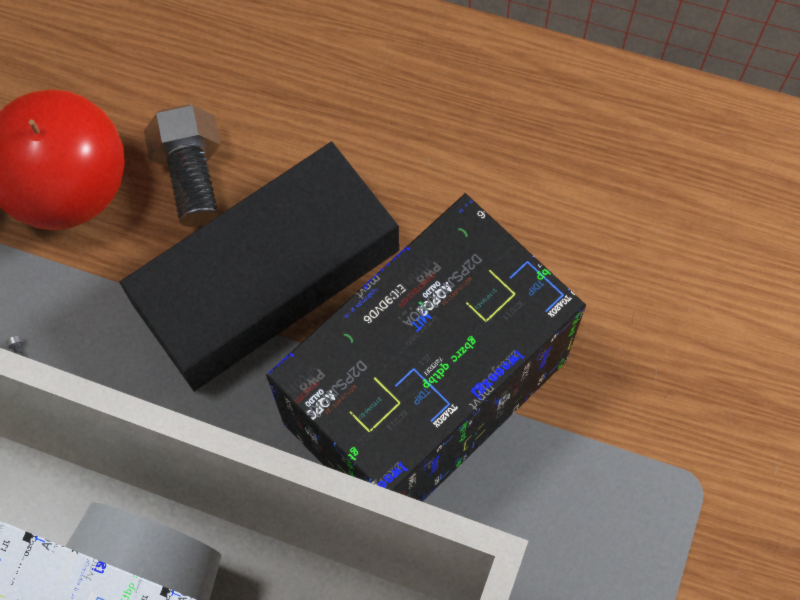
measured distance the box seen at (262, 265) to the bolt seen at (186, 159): 7 cm
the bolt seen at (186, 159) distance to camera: 70 cm
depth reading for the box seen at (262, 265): 66 cm
